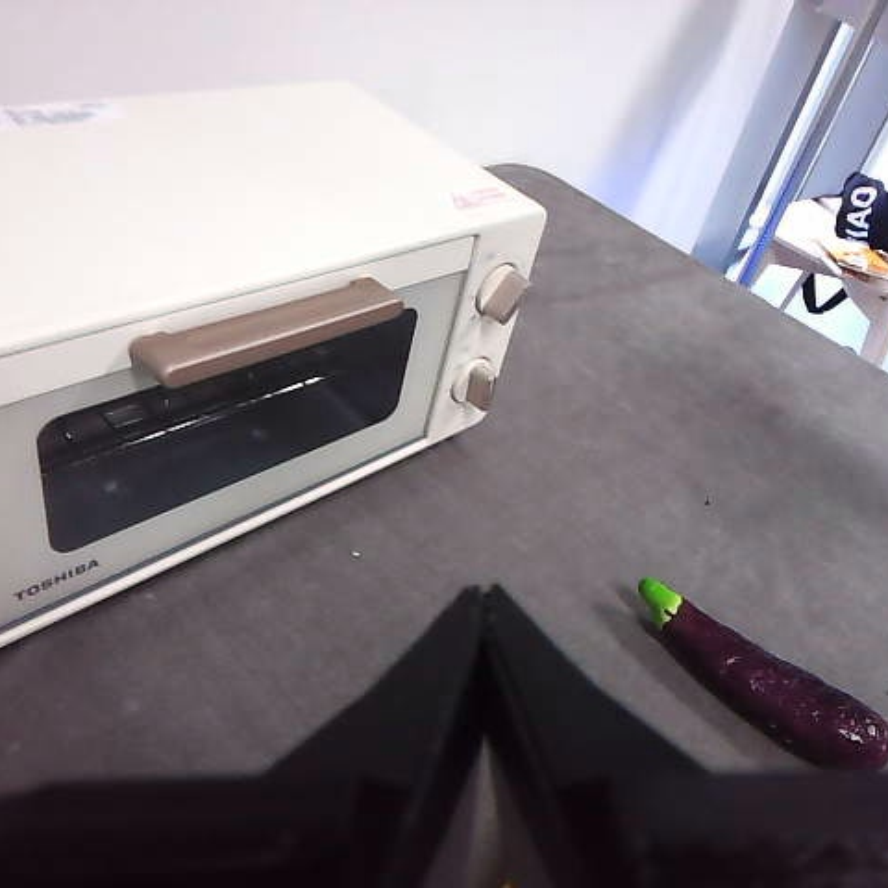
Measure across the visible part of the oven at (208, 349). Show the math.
True size ≈ 24.8 cm
Edge pixels: (100, 118), (284, 512)
Size in pixels = √((284 − 100)² + (512 − 118)²) = 435 px
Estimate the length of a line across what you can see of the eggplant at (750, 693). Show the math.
True size ≈ 4.2 cm
Edge pixels: (738, 714), (773, 656)
Size in pixels = √((773 − 738)² + (714 − 656)²) = 68 px
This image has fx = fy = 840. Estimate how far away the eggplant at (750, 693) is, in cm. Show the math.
Depth = focal length × true size ÷ size in pixels = 840 × 4.2 ÷ 68 = 51.9 cm
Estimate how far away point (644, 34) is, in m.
1.179
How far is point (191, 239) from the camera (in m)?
0.405
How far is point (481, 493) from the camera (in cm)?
62.0
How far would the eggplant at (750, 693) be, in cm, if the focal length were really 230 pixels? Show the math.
Depth = focal length × true size ÷ size in pixels = 230 × 4.2 ÷ 68 = 14.2 cm
